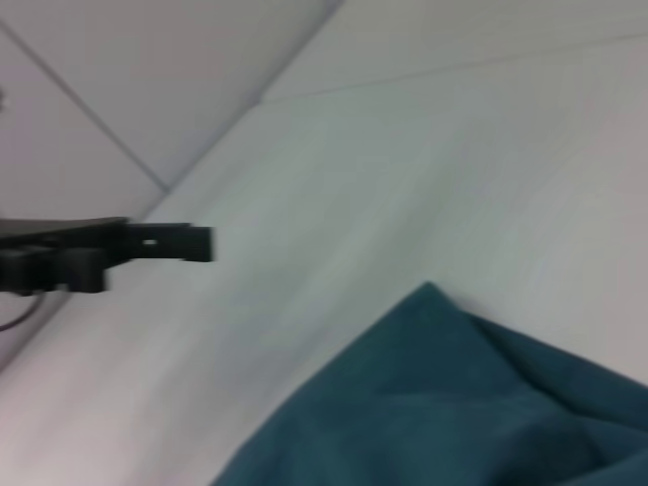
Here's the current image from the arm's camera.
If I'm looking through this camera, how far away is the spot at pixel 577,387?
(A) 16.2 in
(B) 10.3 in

B

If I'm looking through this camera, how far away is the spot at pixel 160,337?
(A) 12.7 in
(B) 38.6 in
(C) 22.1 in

C

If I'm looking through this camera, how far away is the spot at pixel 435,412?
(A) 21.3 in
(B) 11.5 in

B

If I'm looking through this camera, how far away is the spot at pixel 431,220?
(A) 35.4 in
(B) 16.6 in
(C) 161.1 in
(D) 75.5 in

B

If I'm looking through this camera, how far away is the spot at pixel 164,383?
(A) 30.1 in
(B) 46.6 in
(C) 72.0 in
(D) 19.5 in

D

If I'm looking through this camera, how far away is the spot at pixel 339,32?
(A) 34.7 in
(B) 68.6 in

A

